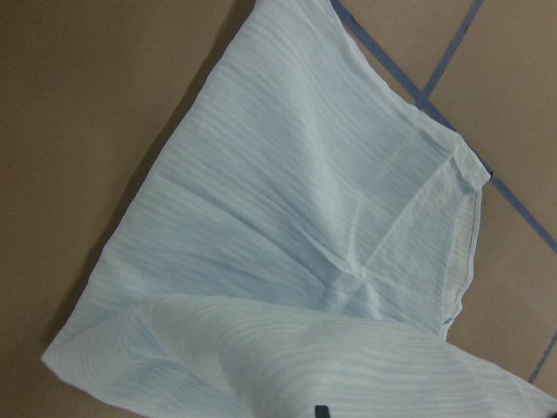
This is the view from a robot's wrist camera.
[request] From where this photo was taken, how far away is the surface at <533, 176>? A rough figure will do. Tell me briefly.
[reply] Looks like 0.44 m.
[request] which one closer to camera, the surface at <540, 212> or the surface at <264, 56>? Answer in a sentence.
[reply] The surface at <264, 56> is nearer the lens.
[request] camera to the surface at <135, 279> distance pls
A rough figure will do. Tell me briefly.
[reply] Estimated at 0.27 m.
